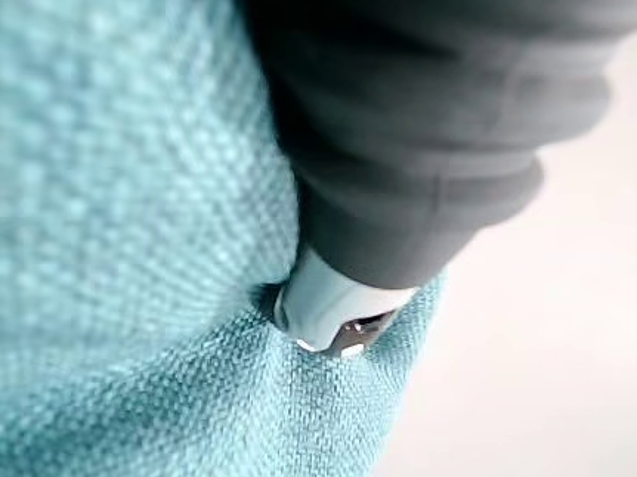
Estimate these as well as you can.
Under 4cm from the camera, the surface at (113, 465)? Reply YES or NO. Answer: NO.
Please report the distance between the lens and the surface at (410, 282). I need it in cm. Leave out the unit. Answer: 9.1
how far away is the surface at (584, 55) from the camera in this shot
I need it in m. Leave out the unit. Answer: 0.056
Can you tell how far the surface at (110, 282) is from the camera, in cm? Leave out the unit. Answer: 9.3
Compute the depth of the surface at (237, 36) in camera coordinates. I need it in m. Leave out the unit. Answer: 0.077
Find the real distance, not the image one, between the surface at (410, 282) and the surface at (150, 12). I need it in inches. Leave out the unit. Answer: 2.6
